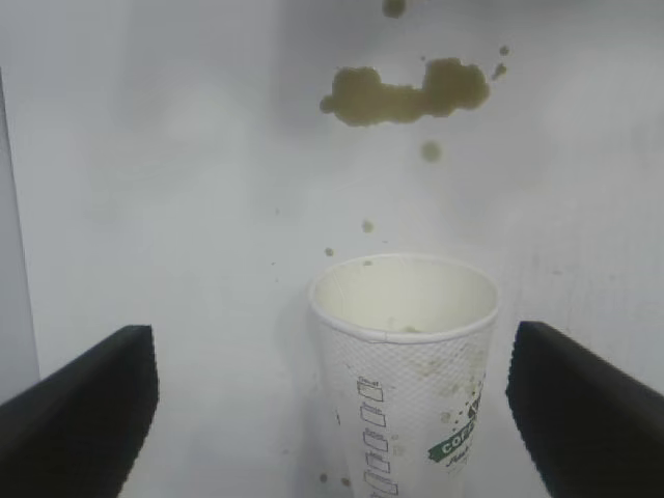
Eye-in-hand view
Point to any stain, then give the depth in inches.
(406, 94), 10.4 in
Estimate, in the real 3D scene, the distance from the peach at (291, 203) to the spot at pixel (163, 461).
No peach in this image
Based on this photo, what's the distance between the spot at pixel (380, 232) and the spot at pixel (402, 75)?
3.2 in
